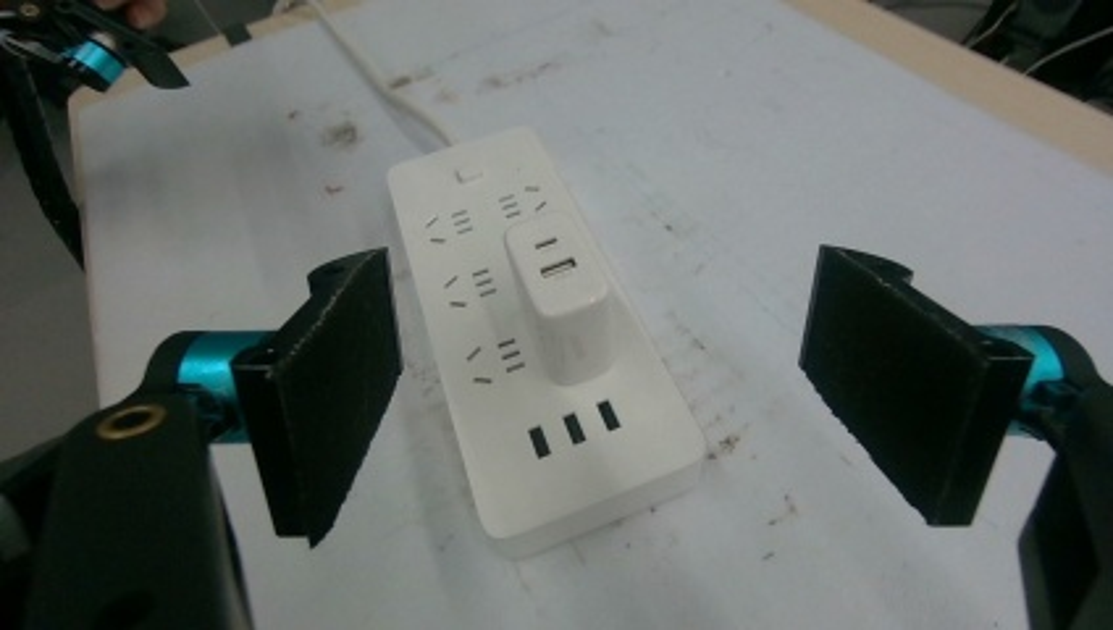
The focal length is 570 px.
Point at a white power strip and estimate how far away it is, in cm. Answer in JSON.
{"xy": [578, 431], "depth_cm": 21.5}
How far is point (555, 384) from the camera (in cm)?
22.7
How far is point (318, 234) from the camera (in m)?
0.334
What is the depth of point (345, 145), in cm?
38.2
